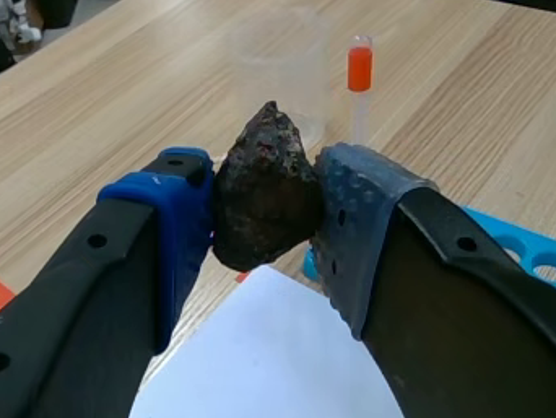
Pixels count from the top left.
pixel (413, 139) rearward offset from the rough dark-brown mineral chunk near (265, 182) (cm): 37.5
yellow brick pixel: not visible
